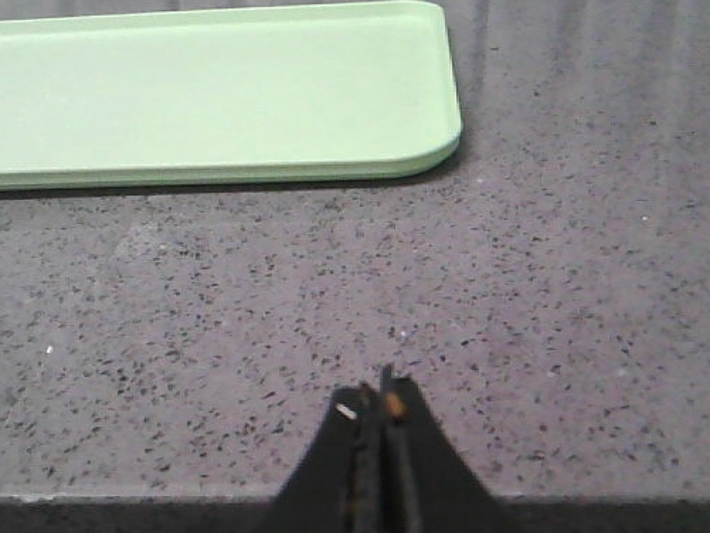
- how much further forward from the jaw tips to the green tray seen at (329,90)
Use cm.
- 31.6 cm
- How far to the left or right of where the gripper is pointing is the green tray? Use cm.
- left: 2.5 cm
